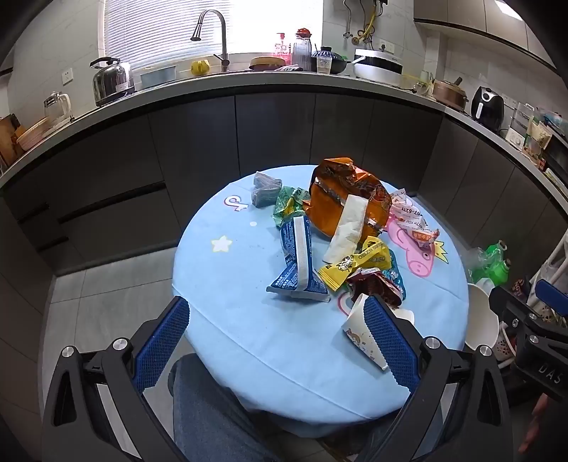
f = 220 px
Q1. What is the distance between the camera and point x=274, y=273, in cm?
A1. 32.6 centimeters

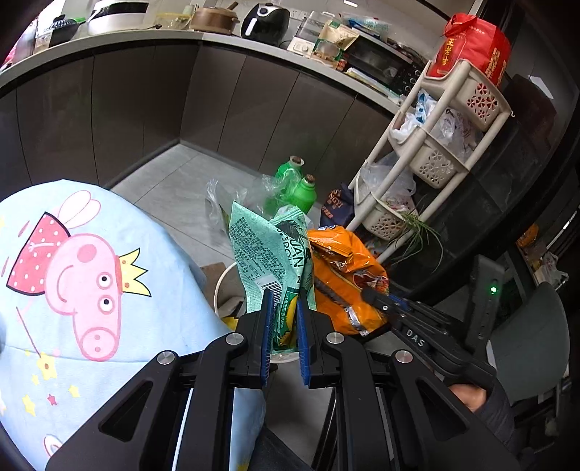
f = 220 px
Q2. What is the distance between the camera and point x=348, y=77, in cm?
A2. 79.9 centimeters

